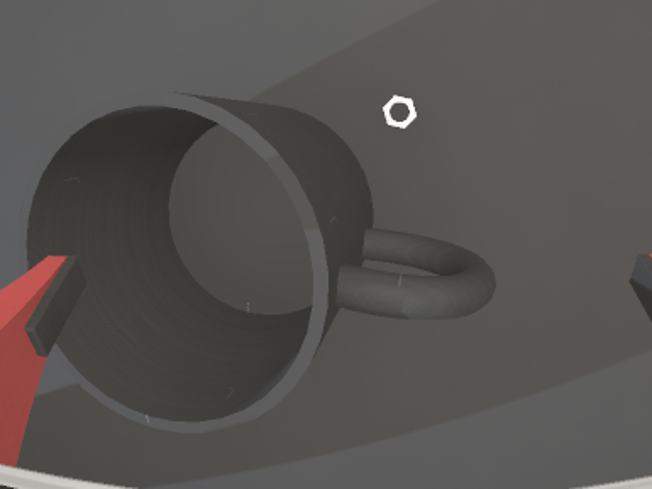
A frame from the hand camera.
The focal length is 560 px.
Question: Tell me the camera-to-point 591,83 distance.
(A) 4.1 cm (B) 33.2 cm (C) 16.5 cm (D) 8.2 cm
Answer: C

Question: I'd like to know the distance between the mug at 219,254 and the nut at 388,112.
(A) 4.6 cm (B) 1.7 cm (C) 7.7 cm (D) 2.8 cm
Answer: C

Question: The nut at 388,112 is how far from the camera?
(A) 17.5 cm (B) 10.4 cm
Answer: A

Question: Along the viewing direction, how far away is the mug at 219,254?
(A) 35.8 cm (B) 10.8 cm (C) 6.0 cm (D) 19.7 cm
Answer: D

